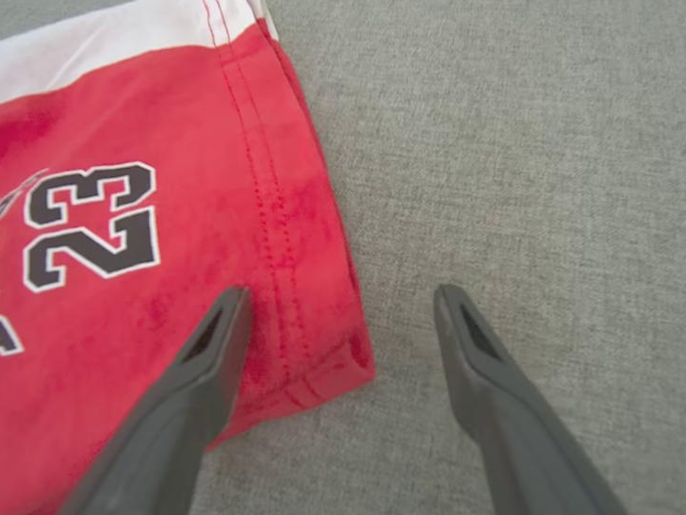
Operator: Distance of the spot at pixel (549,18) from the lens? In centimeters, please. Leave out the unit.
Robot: 15.2
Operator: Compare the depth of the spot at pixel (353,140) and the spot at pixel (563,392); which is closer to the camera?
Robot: spot at pixel (563,392)
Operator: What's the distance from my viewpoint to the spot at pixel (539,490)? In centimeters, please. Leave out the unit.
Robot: 6.0
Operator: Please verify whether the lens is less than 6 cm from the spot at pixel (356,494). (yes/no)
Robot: No.
